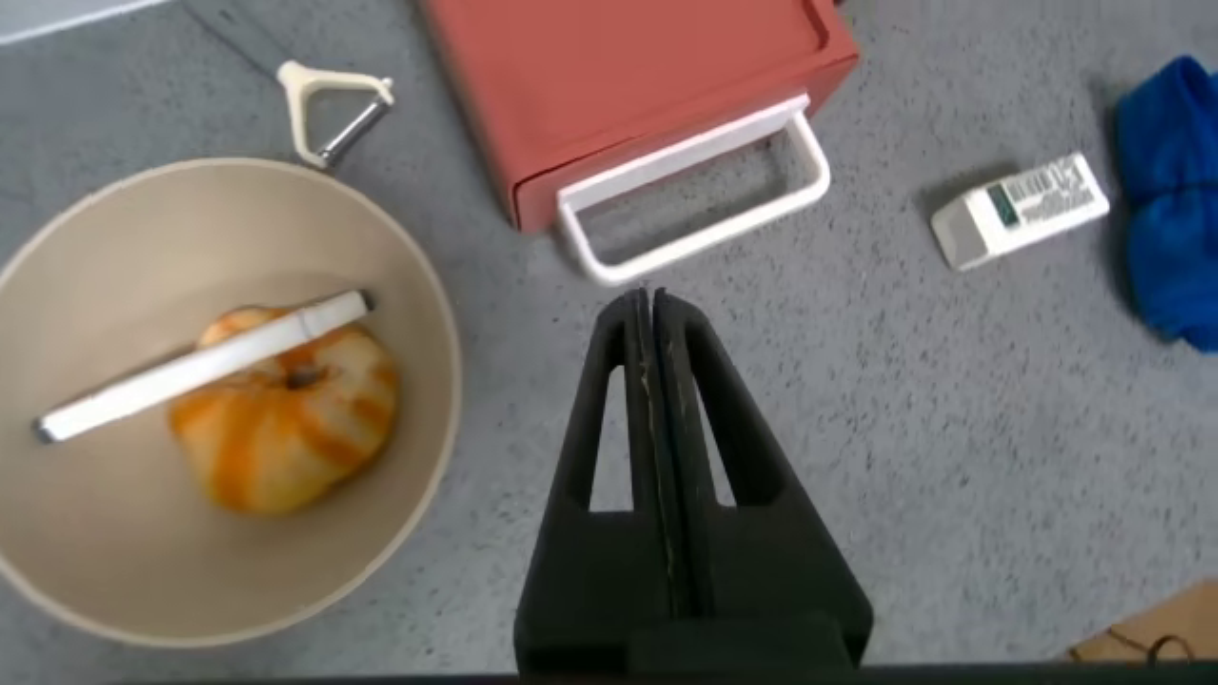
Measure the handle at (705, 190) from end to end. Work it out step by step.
True size ≈ 14.8 cm
Edges: (572, 243), (819, 146)
Size in the image = √((819 - 572)² + (243 - 146)²) = 265 px
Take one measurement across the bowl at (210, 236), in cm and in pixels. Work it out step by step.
True size ≈ 19.7 cm
Edges: (230, 160), (230, 642)
Size in the image = 642 - 160 = 482 px
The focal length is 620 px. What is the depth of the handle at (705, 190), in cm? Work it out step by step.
Depth = focal length · true size / size in the image = 620 · 14.8 / 265 = 34.6 cm
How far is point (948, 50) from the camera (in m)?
0.41
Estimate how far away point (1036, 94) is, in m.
0.41
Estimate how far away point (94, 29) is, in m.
0.37
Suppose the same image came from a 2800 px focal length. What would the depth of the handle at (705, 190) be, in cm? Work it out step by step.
Depth = focal length · true size / size in the image = 2800 · 14.8 / 265 = 156.4 cm
